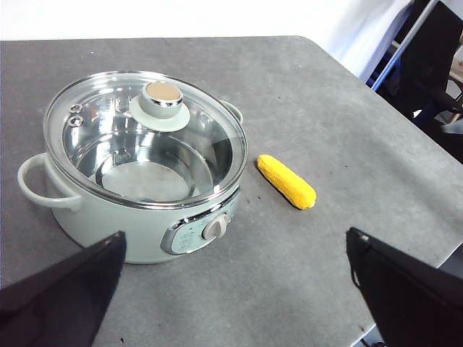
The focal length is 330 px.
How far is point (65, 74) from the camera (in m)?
0.65
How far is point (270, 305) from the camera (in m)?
0.45
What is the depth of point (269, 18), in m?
1.04
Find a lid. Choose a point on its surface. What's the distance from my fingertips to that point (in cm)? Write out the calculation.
Where the fingertips would meet: at (236, 240), depth ≈ 13.3 cm
Lid: at (140, 137), depth ≈ 49.1 cm
Ahead = object depth − fingertip depth = 49.1 − 13.3 = 35.8 cm
Right of the fingertips ≈ -14.4 cm
Down from the fingertips ≈ -8.1 cm
Straight-line distance = √(ahead² + right² + down²) = √(35.8² + (-14.4)² + (-8.1)²) = 39.4 cm
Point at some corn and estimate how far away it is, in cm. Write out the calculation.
Pixel: (294, 188)
Opposite edges: (261, 155), (313, 206)
Size in the image = √((313 − 261)² + (206 − 155)²) = 73 px
Real size ≈ 13.6 cm
Depth = focal length × real size ÷ size in the image = 330 × 13.6 ÷ 73 = 61.5 cm
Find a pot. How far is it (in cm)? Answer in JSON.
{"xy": [143, 159], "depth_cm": 51.8}
